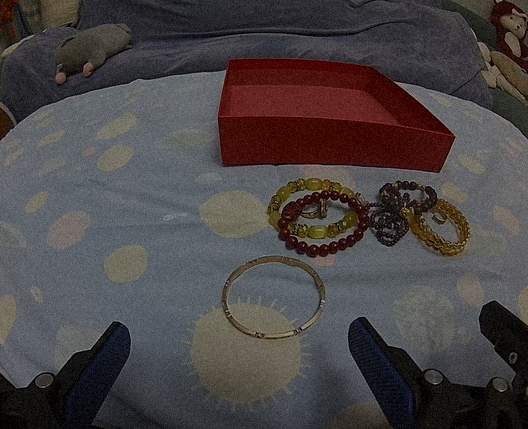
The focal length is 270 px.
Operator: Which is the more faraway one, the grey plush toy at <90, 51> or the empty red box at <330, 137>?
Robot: grey plush toy
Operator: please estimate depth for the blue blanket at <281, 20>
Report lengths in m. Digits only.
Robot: 1.069
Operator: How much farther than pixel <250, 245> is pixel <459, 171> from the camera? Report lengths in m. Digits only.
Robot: 0.087
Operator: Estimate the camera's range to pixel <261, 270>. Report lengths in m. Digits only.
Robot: 0.173
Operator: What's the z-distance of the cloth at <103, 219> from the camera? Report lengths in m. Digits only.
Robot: 0.203
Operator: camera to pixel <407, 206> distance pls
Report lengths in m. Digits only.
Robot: 0.199
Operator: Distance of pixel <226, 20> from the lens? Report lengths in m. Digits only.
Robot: 1.066
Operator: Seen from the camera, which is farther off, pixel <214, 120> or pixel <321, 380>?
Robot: pixel <214, 120>
